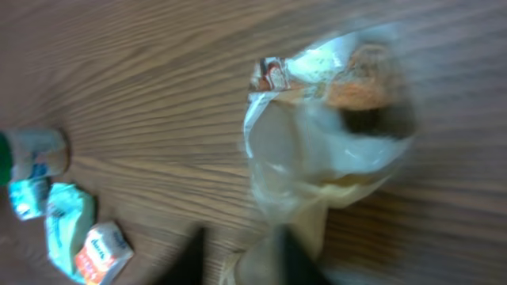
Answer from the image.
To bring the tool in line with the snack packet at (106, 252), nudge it left.
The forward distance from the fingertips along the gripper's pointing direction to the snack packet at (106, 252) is 130 mm.
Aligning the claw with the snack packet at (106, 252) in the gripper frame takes 159 mm left and 155 mm down.
